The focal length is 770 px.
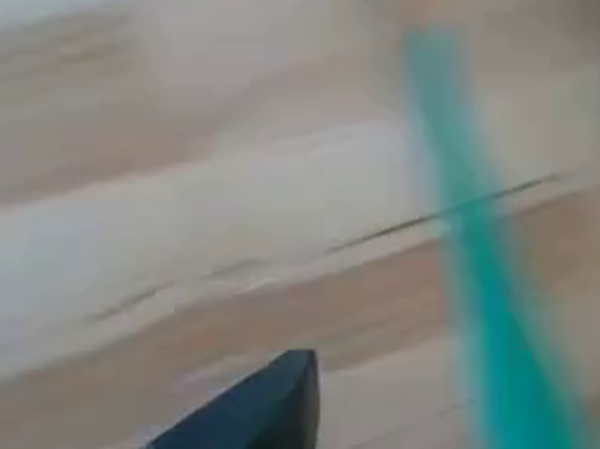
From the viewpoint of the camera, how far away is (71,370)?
0.439 feet

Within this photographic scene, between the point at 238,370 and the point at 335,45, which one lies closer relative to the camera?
the point at 238,370

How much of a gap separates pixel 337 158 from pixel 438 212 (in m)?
0.022

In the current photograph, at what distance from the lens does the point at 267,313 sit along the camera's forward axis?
137mm

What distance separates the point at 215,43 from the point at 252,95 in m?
0.014

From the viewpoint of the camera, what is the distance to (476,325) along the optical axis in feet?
0.448

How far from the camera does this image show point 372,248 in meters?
0.142

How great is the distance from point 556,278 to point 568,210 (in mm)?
14

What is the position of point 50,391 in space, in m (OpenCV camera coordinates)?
(-0.040, 0.028, 0.132)

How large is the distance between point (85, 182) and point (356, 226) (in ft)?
0.163

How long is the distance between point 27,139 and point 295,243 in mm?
53

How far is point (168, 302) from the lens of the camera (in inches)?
5.43

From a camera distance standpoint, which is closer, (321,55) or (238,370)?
(238,370)

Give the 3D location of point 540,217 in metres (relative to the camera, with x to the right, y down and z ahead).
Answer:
(0.047, -0.001, 0.144)

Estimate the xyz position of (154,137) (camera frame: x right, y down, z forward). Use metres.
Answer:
(-0.026, -0.016, 0.149)

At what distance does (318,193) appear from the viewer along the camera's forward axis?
145 mm

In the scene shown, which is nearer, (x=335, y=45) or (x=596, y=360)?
(x=596, y=360)

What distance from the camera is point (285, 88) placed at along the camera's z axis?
153 millimetres

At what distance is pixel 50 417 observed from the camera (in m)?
0.131

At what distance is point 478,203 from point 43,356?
8.2 cm

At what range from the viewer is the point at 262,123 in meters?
0.150
